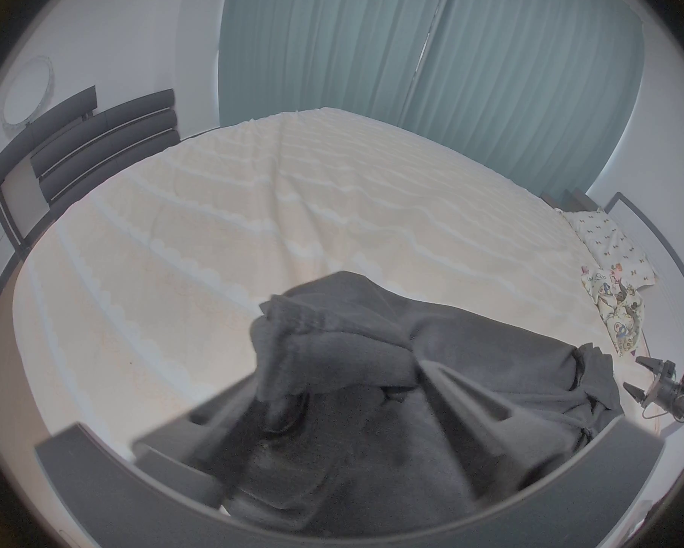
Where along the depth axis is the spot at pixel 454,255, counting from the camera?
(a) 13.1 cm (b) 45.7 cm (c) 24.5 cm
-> c
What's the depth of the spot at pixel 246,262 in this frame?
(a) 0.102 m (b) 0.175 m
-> b
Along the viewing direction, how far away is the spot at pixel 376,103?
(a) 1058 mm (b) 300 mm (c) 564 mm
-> a
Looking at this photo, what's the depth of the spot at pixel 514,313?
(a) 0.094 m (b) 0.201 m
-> b
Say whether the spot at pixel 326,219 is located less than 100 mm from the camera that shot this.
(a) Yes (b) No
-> b
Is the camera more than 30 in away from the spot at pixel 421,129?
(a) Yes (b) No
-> a
